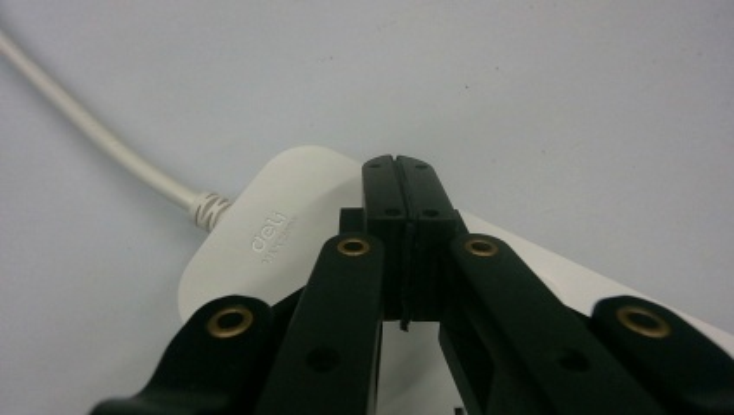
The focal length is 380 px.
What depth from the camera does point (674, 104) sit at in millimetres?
176

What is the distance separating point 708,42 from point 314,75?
0.207 metres

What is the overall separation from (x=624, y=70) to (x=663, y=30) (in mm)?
44

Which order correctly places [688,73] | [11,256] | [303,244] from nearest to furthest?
[303,244], [11,256], [688,73]

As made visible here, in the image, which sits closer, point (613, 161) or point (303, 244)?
point (303, 244)

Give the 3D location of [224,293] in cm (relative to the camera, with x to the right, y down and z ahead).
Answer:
(-3.9, 2.3, 10.1)

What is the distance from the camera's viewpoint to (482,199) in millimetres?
150

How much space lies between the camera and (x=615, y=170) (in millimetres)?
158

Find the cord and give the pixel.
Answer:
(108, 142)

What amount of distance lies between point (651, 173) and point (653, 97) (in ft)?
0.151

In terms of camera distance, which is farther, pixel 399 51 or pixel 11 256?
pixel 399 51

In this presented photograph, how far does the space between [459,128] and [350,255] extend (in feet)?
0.368

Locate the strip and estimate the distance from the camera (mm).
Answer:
(258,241), 108 mm

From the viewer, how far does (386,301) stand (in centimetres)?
8.7

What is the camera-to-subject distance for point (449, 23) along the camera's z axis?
0.654 feet

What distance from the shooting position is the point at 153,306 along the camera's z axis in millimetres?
129

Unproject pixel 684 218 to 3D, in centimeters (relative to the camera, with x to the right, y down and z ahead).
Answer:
(12.6, 0.4, 14.8)

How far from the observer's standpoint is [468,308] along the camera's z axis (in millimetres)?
67

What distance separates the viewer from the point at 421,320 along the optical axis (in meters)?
0.087
